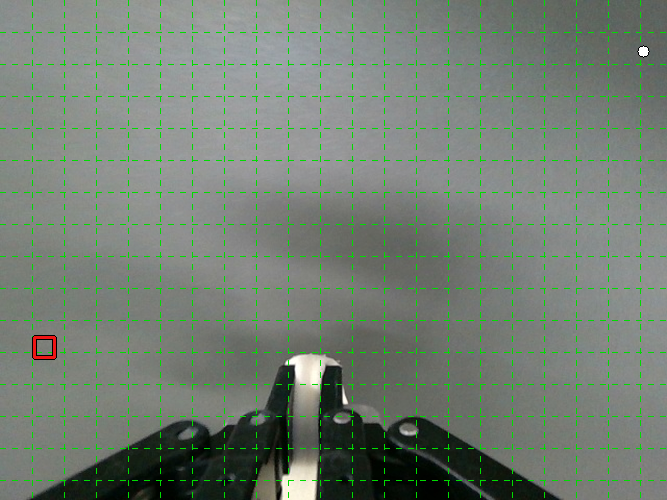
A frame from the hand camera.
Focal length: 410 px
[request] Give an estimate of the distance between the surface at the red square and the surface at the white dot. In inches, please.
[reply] 13.9 in
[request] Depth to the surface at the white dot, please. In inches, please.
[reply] 7.6 in
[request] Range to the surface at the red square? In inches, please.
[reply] 9.1 in
